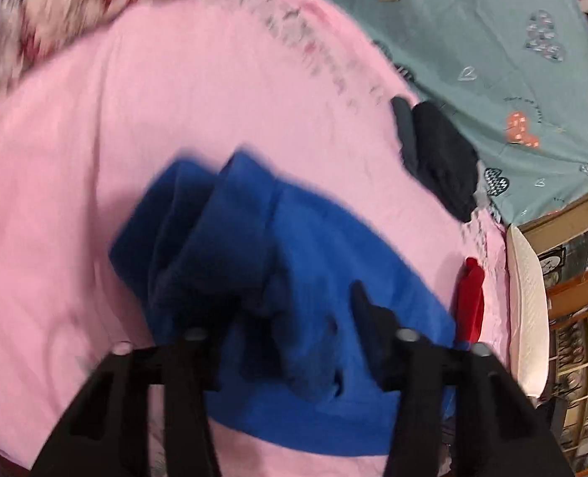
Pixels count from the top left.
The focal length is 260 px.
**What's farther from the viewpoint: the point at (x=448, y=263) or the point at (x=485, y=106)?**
That would be the point at (x=485, y=106).

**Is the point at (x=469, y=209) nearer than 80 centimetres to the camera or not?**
Yes

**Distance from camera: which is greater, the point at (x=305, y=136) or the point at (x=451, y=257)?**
The point at (x=451, y=257) is more distant.

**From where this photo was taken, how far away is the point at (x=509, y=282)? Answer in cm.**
The depth is 73.3 centimetres.

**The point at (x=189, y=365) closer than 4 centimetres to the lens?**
No

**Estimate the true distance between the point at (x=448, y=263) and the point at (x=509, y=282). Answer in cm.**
Around 68.5 centimetres, point to point.

